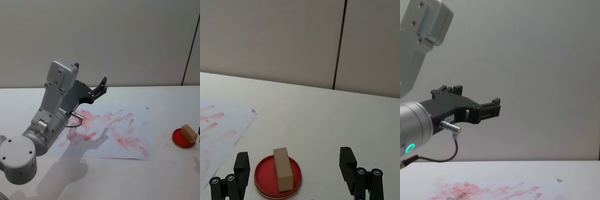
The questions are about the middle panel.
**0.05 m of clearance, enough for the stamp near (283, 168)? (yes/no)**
yes

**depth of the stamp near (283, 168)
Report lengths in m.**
Close to 0.264 m.

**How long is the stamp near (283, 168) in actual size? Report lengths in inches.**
Roughly 2.1 in.

